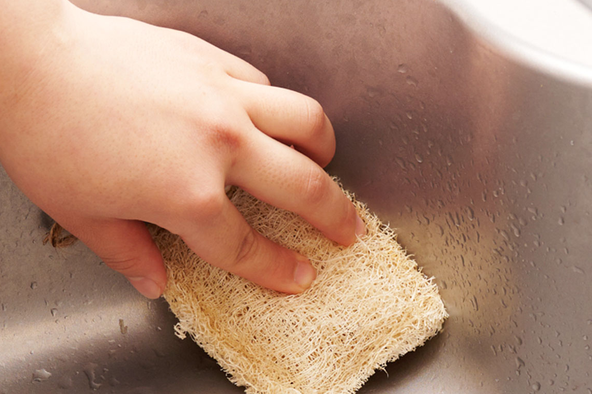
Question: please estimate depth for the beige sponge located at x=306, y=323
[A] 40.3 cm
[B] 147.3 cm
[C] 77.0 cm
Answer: [A]

